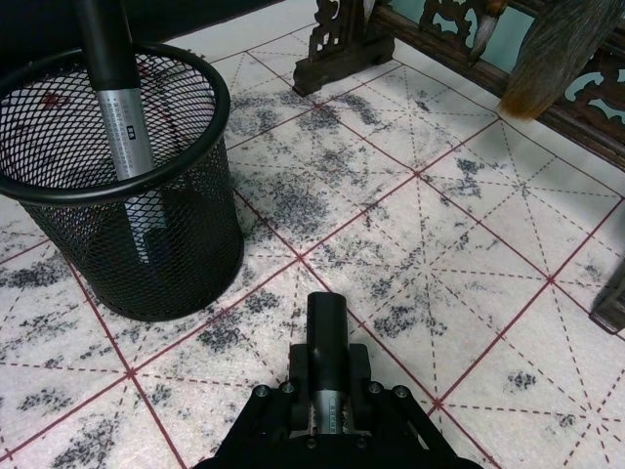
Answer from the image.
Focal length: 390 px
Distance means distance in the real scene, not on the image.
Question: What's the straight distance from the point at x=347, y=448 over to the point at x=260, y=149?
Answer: Approximately 201mm.

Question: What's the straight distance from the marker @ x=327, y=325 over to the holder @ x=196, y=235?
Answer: Approximately 65mm.

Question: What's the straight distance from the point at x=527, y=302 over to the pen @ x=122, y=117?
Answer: Approximately 212mm.

